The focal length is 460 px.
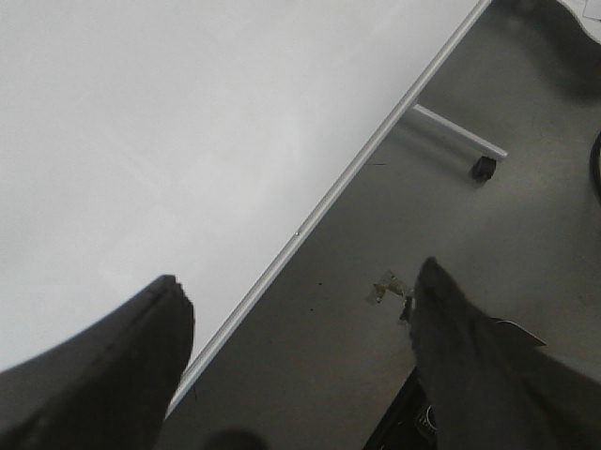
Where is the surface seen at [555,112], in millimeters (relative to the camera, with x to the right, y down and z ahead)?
(728, -261, 1330)

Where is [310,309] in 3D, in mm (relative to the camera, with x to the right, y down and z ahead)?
(22, 263, 1144)

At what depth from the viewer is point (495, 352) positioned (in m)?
0.078

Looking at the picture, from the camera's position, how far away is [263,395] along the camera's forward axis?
3.520 feet

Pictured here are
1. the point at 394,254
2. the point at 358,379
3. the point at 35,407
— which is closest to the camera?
the point at 35,407

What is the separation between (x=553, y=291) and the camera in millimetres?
1139

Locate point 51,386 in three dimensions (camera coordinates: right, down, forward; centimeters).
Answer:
(-3.7, 2.7, 6.9)

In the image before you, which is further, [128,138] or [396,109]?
[396,109]

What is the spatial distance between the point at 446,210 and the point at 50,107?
1.083 m

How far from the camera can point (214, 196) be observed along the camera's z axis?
412 millimetres

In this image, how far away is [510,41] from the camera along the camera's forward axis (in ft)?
4.709

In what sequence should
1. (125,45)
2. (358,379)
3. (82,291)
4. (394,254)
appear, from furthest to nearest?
(394,254) > (358,379) > (82,291) > (125,45)

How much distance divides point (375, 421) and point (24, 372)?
1.091 meters

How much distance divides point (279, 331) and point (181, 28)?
895 mm

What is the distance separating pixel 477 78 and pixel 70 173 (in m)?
1.316

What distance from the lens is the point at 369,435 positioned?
40.42 inches

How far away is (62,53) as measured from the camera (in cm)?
30.1

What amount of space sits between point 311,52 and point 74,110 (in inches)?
8.78

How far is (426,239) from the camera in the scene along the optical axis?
1.201m

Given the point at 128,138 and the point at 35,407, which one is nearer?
the point at 35,407

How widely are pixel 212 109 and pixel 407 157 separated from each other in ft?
3.242

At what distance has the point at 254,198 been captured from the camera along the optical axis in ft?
1.458

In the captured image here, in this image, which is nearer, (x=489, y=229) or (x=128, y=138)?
(x=128, y=138)
